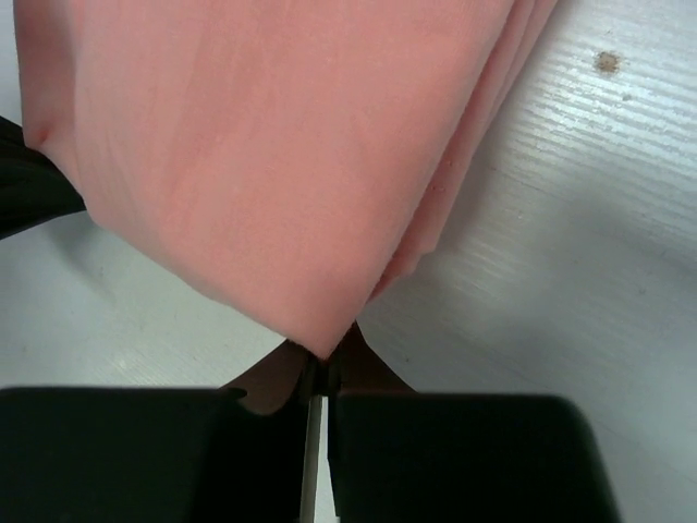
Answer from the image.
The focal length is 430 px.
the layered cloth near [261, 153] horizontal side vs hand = left
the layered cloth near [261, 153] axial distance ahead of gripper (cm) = 1.8
